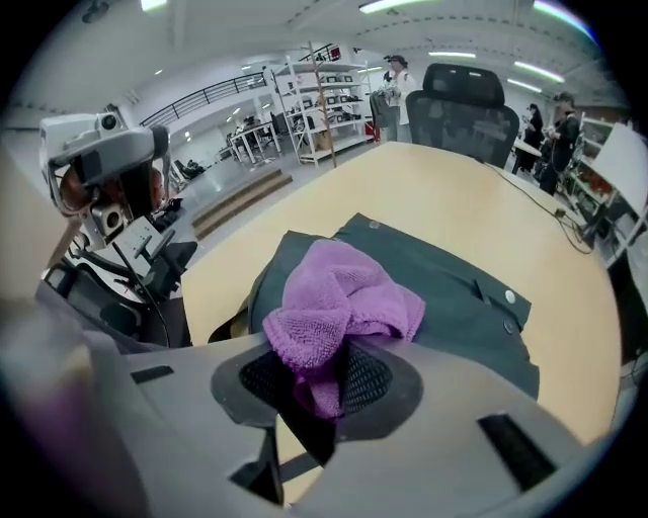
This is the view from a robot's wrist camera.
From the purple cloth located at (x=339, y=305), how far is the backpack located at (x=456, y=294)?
6.7 inches
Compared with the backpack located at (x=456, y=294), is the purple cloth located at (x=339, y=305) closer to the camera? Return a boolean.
true
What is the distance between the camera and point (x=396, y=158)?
18.5 inches
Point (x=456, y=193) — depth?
11.1 inches
